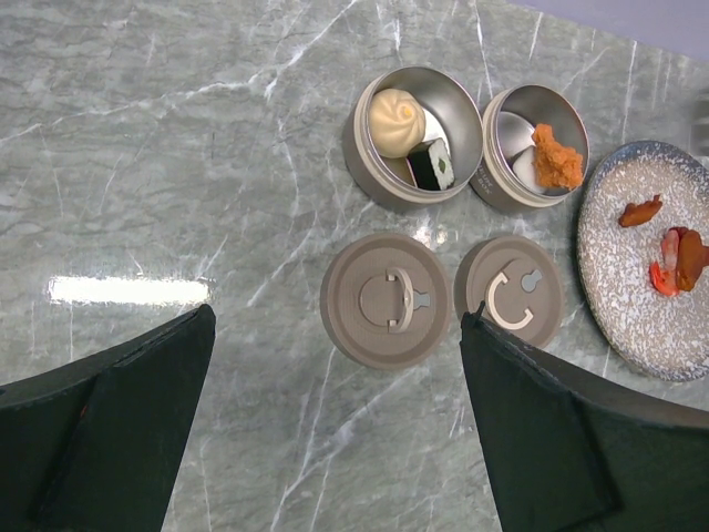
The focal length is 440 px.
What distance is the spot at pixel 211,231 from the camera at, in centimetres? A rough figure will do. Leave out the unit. 34
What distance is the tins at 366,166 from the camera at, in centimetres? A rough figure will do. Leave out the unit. 35
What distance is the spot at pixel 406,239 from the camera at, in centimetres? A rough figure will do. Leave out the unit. 38
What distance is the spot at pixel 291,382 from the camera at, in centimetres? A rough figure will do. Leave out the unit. 35
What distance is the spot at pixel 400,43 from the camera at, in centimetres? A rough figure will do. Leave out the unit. 42
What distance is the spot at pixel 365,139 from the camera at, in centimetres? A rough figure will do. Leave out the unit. 34
